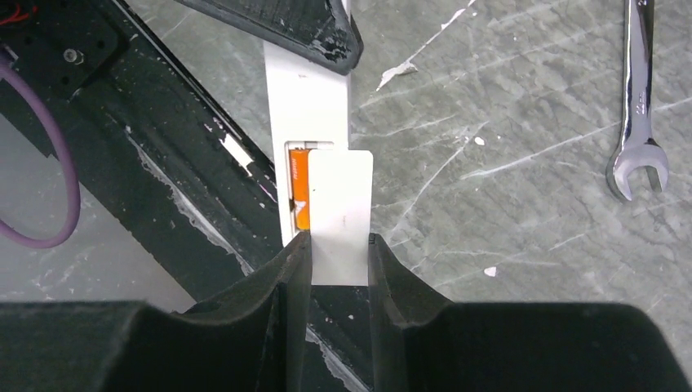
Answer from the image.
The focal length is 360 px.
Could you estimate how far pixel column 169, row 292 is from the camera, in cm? 29.4
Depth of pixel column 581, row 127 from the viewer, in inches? 10.9
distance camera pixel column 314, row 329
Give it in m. 0.297
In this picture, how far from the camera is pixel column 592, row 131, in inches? 10.9
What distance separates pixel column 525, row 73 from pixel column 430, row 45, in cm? 7.7
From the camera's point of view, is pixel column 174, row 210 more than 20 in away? No.
